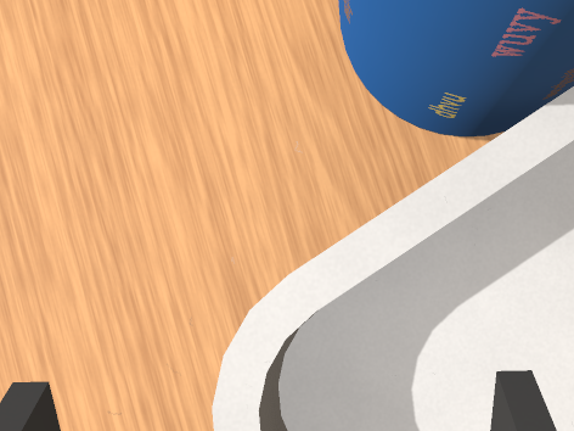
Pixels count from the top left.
Q1. I want to know how far pixel (x=65, y=373) is from the camera.
(a) 10.4cm
(b) 14.7cm
A1. (b)

Q2. distance from camera to pixel (x=361, y=73)?
(a) 8.5cm
(b) 13.5cm
(c) 21.4cm
(d) 33.9cm
A2. (b)

Q3. Please compute the straight-line distance between pixel (x=465, y=234) and pixel (x=1, y=324).
(a) 19.3cm
(b) 9.9cm
A3. (b)

Q4. From the camera, how far is pixel (x=1, y=324)?
(a) 15.0cm
(b) 8.5cm
A4. (a)

